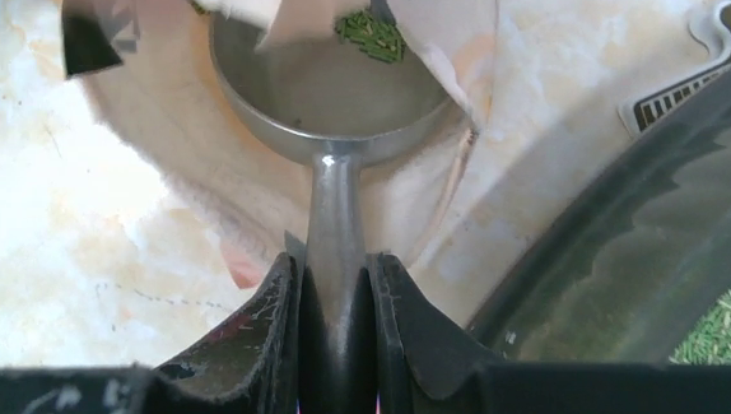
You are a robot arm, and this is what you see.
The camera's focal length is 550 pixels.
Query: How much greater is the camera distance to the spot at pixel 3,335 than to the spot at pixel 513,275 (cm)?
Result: 6.7 centimetres
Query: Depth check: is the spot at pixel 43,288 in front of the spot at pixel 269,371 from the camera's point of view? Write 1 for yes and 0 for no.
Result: 0
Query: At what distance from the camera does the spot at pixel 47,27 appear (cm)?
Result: 28.7 centimetres
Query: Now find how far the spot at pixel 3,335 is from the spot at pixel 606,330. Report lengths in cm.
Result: 26.5 centimetres
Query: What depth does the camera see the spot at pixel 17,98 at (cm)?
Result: 28.0 centimetres
